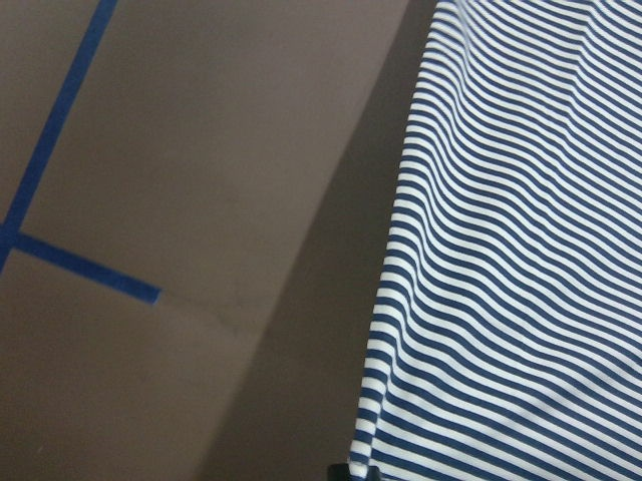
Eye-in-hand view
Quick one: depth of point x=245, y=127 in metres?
0.258
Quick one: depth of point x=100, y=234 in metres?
0.257
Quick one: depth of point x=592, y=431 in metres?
0.218
